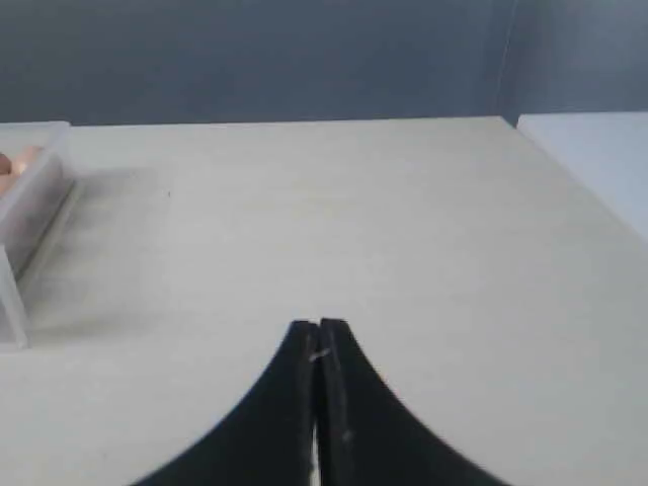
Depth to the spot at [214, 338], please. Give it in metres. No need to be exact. 0.35 metres
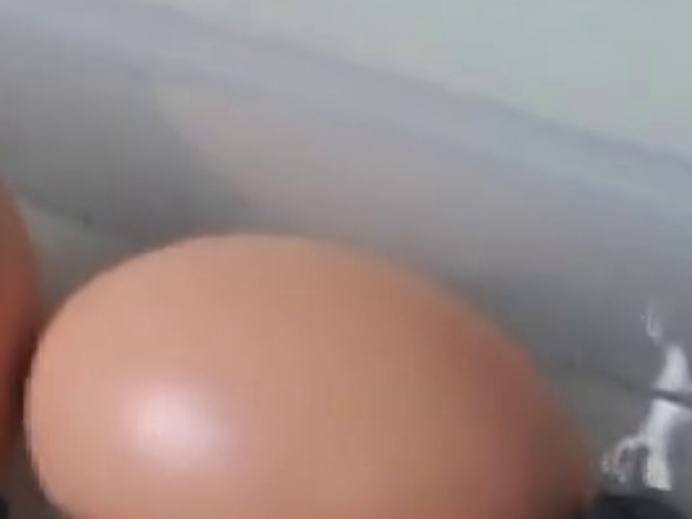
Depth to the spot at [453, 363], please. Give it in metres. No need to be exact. 0.12 metres
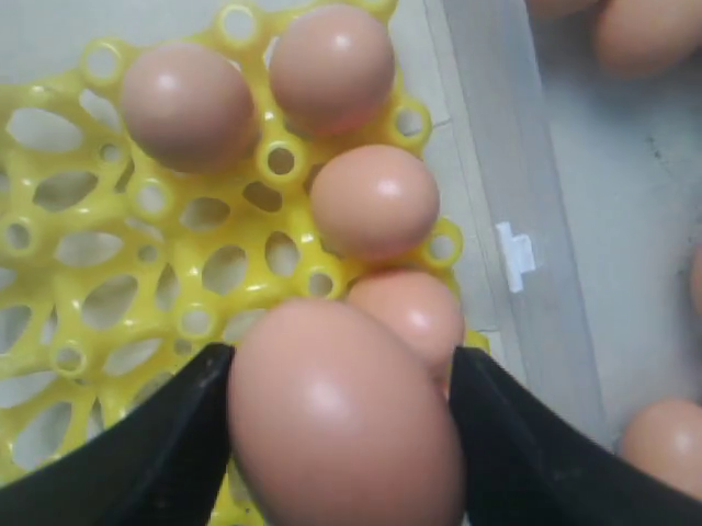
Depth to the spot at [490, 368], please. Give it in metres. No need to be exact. 0.10 metres
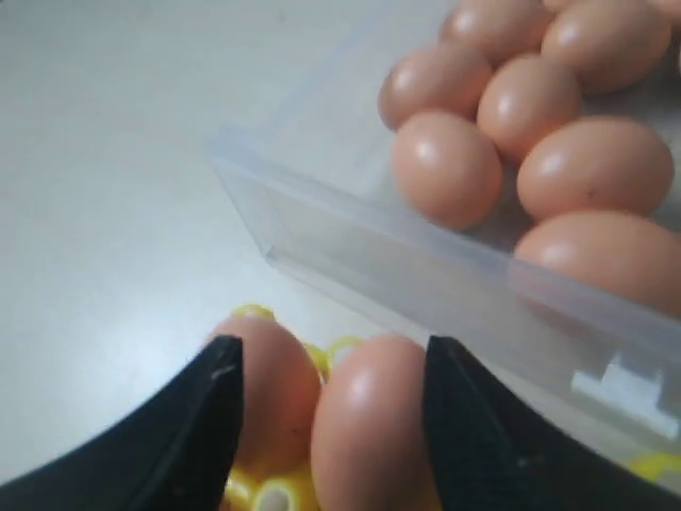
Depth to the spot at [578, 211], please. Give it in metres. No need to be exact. 0.19 metres
